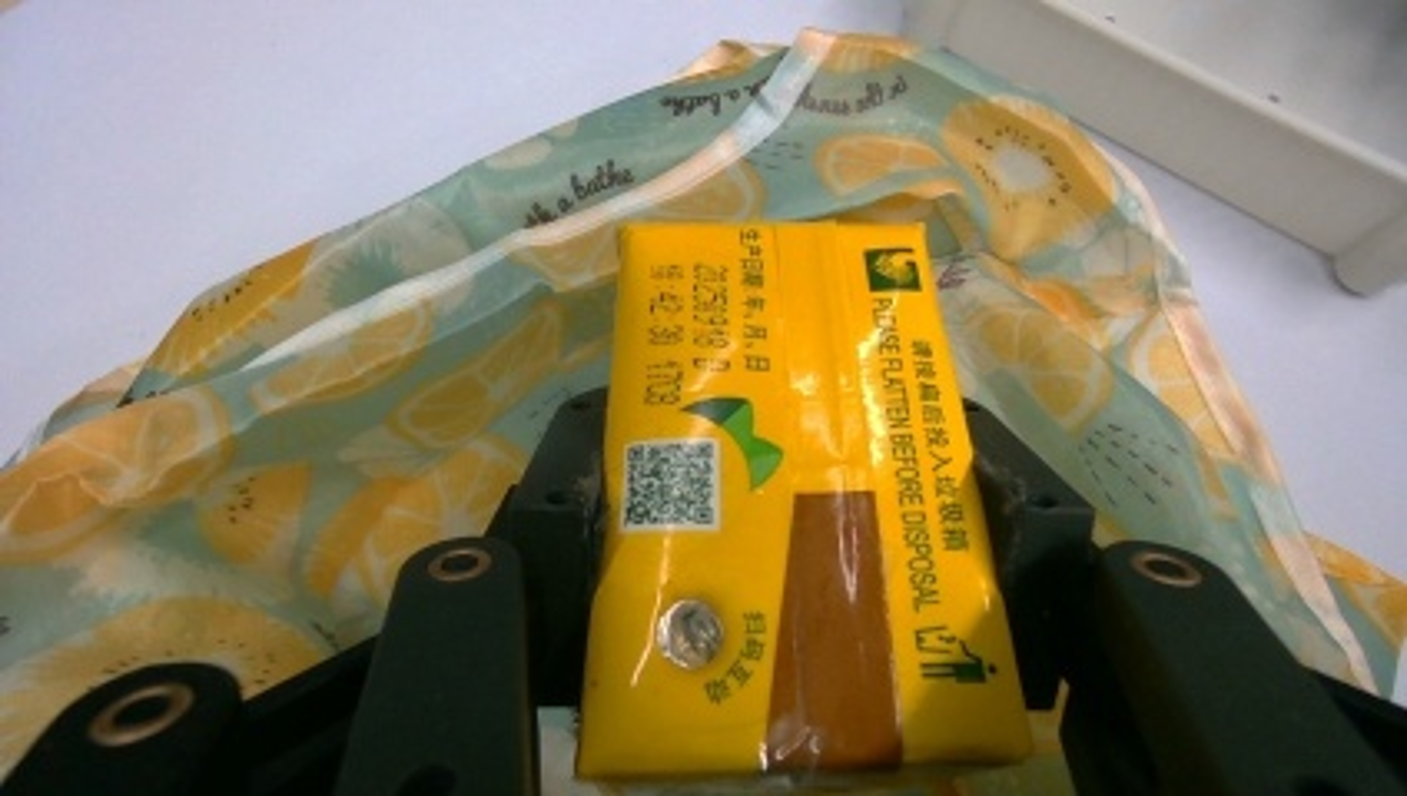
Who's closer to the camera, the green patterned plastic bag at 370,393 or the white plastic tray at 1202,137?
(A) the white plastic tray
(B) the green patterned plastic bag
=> (B) the green patterned plastic bag
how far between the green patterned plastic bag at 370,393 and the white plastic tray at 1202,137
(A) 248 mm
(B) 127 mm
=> (A) 248 mm
